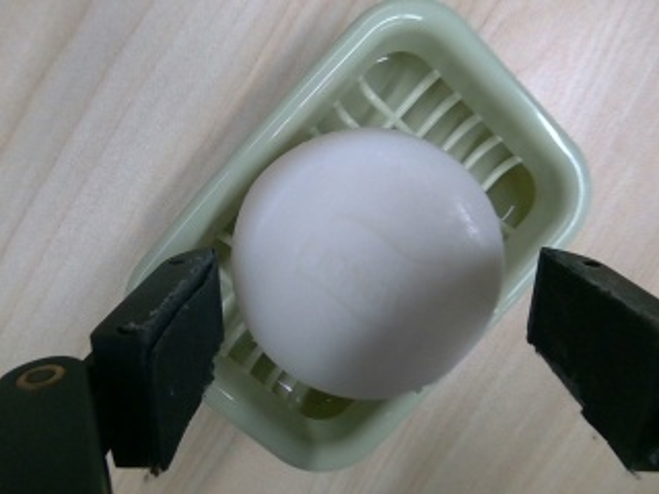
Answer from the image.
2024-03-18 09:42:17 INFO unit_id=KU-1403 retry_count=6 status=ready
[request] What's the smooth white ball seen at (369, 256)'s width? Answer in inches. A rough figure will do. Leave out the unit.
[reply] 2
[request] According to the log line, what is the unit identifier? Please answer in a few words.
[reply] KU-1403
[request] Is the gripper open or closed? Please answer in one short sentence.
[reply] The gripper is open.
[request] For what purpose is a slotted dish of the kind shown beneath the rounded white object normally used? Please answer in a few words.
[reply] Holding and draining soap
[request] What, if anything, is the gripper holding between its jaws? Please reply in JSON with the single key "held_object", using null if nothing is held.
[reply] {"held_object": null}
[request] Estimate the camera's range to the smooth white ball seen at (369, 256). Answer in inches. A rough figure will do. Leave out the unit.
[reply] 4
